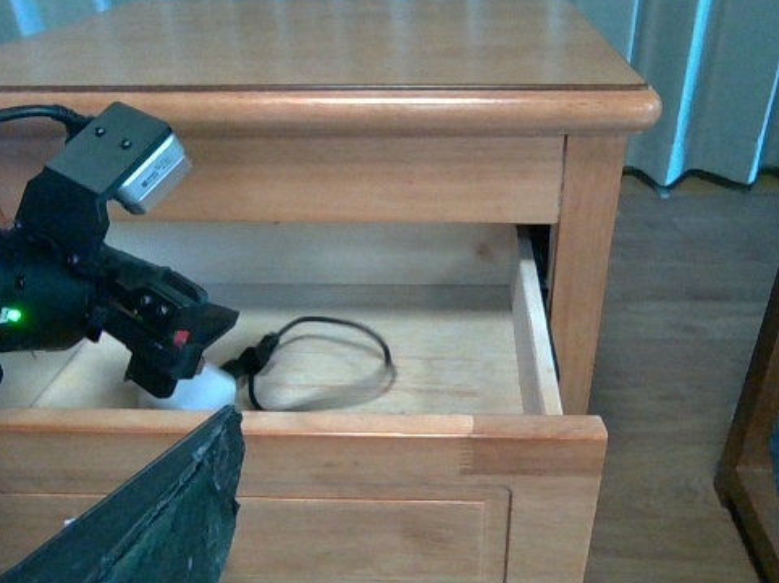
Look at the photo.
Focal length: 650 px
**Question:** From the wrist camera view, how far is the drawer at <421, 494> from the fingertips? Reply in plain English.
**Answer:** Estimated at 19.9 centimeters.

